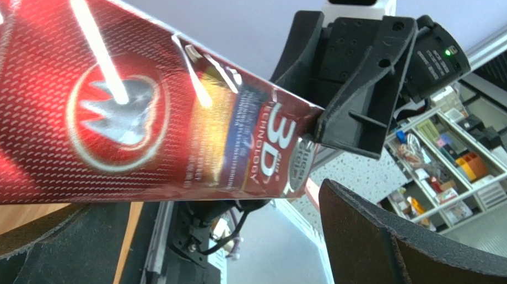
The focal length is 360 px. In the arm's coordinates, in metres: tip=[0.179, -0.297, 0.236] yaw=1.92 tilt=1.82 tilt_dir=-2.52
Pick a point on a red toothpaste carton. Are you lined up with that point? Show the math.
Red toothpaste carton: pixel (100, 100)
Spot straight below the gripper: (224, 190)
Gap right in the picture ≈ -0.061 m
Gap up in the picture ≈ -0.039 m, ignoring height (the point only appears above the landing spot because of the viewpoint)
Picture right, in the arm's axes = (cos(yaw), sin(yaw)) = (cos(1.92), sin(1.92)) = (-0.342, 0.940)
Picture up, in the arm's axes = (-sin(yaw), cos(yaw)) = (-0.940, -0.342)
Move = gap right × picture right + gap up × picture up = -0.061 × (-0.342, 0.940) + (-0.039) × (-0.940, -0.342) = (0.058, -0.044) m
New position = tip + move = (0.179, -0.297) + (0.058, -0.044) = (0.237, -0.341) m
Length of the move = √(0.058² + (-0.044)²) = 0.073 m
Lined up (within 0.02 m)? 0.073 ≥ 0.02, so no
